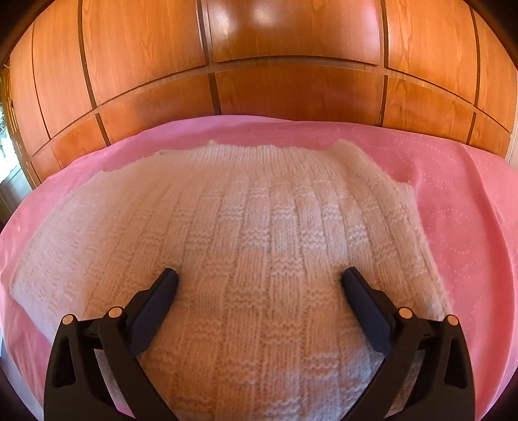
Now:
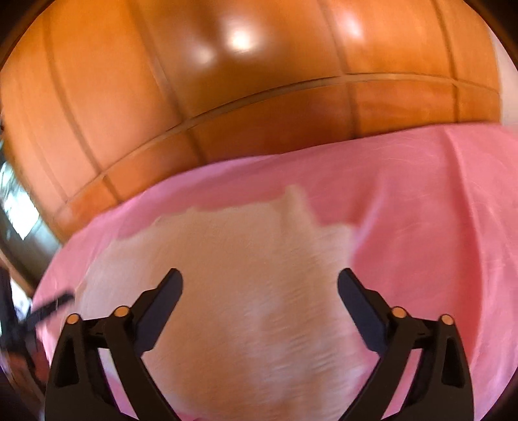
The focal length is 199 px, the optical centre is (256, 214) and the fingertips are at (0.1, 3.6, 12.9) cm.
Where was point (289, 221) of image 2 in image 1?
[359, 170]
